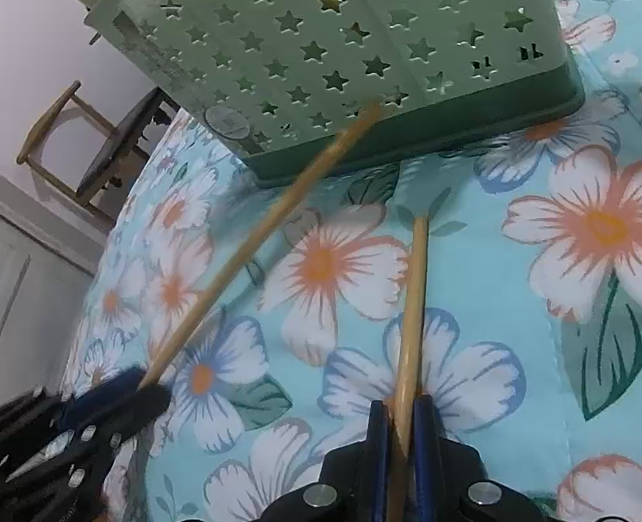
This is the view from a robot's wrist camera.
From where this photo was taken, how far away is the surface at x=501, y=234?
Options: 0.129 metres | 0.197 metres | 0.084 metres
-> 0.129 metres
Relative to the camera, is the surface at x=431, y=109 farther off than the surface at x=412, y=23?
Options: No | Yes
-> Yes
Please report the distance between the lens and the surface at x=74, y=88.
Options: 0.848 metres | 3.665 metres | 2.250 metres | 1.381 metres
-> 1.381 metres
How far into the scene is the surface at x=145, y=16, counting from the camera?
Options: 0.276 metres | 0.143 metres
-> 0.143 metres
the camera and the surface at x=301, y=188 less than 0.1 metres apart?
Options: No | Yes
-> No
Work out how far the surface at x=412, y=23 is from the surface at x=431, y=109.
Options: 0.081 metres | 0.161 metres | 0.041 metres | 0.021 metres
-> 0.041 metres
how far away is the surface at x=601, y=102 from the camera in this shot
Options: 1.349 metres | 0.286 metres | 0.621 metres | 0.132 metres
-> 0.132 metres
